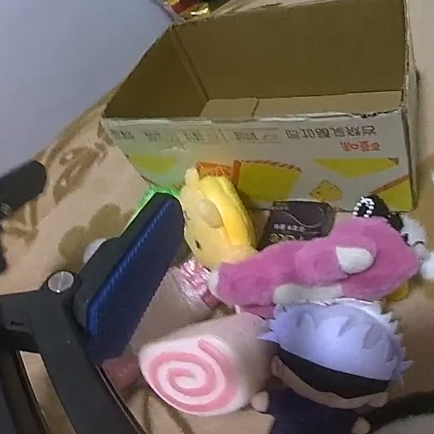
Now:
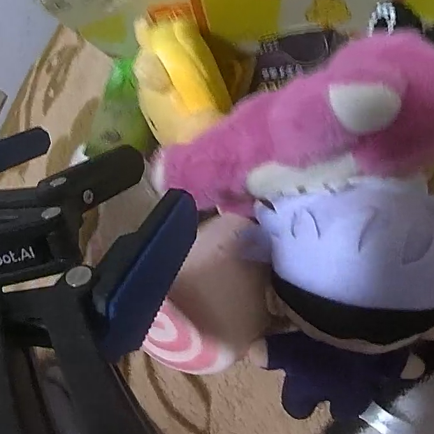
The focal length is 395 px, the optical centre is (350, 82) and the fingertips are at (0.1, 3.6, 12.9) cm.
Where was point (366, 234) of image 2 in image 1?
[343, 329]
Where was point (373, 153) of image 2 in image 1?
[352, 285]
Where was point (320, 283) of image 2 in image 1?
[312, 354]
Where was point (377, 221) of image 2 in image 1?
[350, 323]
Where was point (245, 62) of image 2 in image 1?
[259, 212]
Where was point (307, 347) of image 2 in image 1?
[292, 401]
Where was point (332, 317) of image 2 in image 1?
[316, 377]
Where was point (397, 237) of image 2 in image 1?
[361, 333]
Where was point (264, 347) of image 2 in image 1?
[265, 396]
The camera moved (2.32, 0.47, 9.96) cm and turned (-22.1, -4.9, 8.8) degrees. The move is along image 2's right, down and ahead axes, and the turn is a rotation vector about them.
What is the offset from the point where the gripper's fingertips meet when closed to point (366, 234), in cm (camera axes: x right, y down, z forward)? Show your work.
Match in image 1: (343, 329)
Lens distortion: too large to triangulate
Depth ≈ 11.5 cm
Right of the camera ≈ 0.5 cm
Down from the camera ≈ 4.7 cm
Offset = (right, down, depth) − fingertips = (0.5, 4.7, 11.5) − (0.1, 3.6, 12.9) = (0.4, 1.1, -1.4) cm
Between the fingers? yes
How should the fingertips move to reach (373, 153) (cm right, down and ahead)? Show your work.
Match in image 1: (352, 285)
Lens distortion: too large to triangulate
Depth ≈ 11.9 cm
Right of the camera = (x − centre x) × depth ÷ focal length = (373 − 350) × 11.9 ÷ 395 = 0.7 cm
Down from the camera = (y − centre y) × depth ÷ focal length = (153 − 82) × 11.9 ÷ 395 = 2.1 cm
Offset = (right, down, depth) − fingertips = (0.7, 2.1, 11.9) − (0.1, 3.6, 12.9) = (0.6, -1.5, -1.0) cm
Between the fingers? maybe
